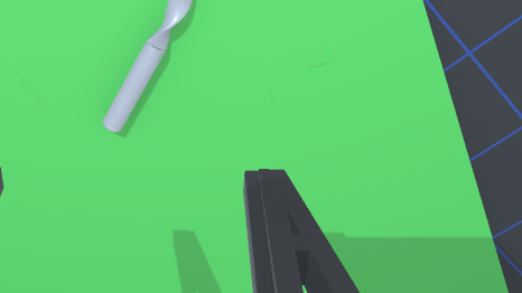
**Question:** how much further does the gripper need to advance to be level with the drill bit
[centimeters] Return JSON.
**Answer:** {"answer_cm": 7.6}

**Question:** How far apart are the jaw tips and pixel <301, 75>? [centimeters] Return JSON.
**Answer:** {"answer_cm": 9.4}

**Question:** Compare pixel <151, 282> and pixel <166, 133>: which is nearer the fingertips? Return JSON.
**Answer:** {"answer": "pixel <166, 133>"}

